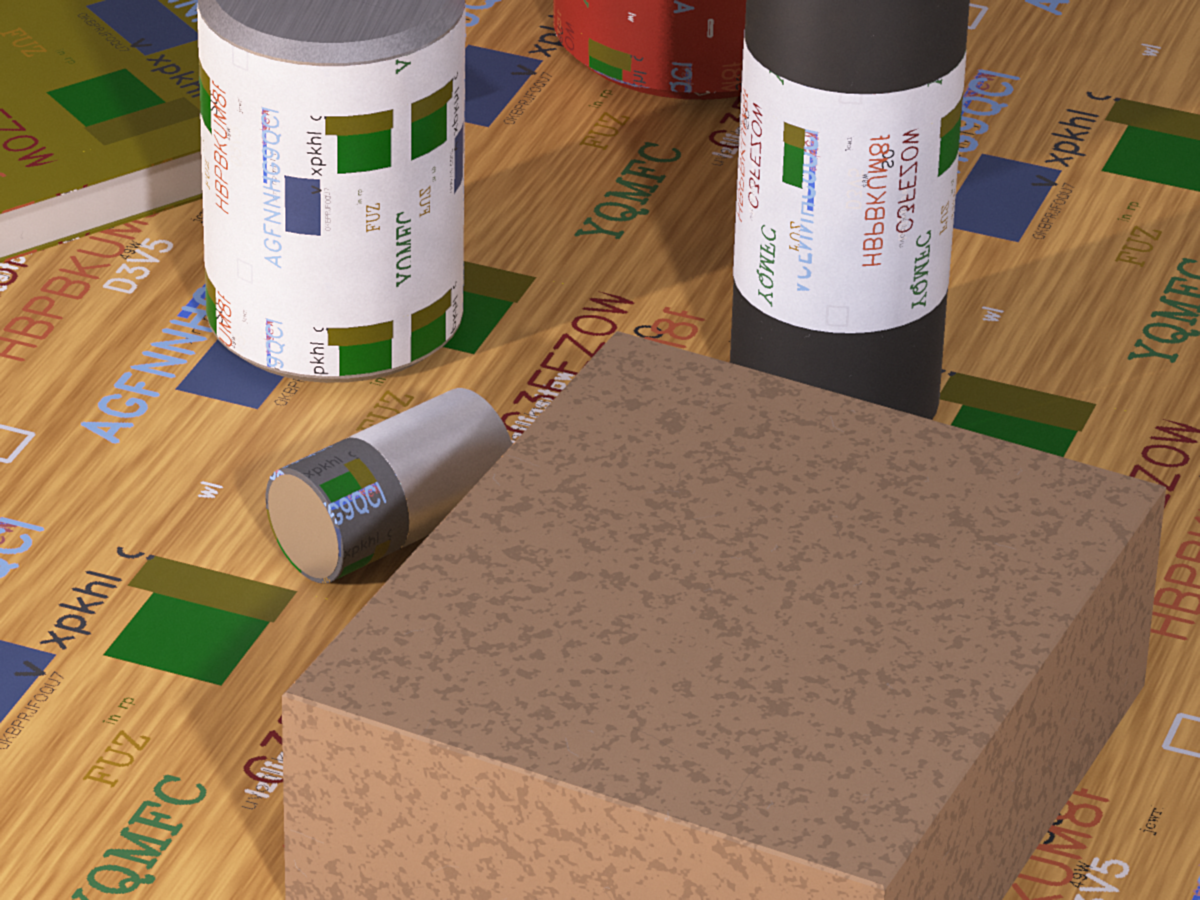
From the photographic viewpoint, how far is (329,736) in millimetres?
1112

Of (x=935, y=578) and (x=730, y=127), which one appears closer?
(x=935, y=578)

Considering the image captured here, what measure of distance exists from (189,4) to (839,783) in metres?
0.487

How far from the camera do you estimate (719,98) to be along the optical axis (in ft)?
4.844

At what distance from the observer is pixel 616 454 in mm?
1198

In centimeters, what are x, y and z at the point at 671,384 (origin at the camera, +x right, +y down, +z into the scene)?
(1.9, -1.7, 122.5)

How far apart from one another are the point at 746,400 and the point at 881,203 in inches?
3.26

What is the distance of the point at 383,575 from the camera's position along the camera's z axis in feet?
4.139

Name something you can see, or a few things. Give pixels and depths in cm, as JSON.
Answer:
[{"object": "box", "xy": [725, 657], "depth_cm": 112.7}]

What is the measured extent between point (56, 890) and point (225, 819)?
0.160 ft

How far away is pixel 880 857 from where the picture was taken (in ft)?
3.497

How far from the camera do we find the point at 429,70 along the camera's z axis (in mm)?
1291

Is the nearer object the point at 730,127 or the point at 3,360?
the point at 3,360

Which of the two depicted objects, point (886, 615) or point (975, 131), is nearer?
point (886, 615)

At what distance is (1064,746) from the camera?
3.835 ft

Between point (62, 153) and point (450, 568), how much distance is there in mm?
303

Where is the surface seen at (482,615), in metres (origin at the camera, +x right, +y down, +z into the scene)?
(-0.028, 0.040, 1.139)

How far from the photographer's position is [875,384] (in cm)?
130.4
